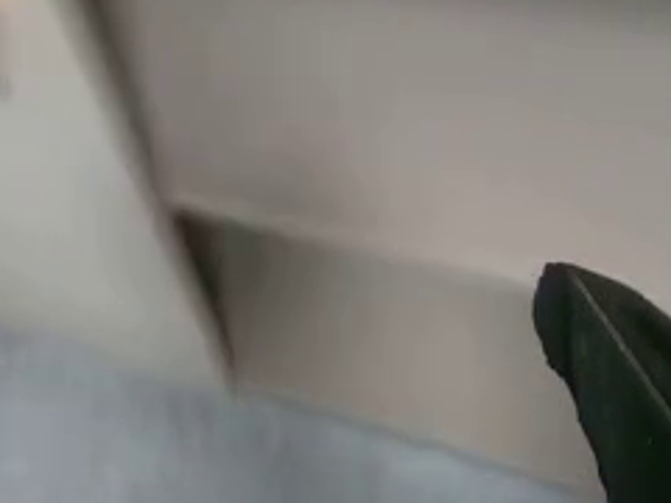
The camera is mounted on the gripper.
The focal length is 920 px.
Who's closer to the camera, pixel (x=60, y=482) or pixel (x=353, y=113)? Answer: pixel (x=353, y=113)
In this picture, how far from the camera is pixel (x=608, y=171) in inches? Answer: 21.0 in
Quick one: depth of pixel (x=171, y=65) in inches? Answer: 23.2 in
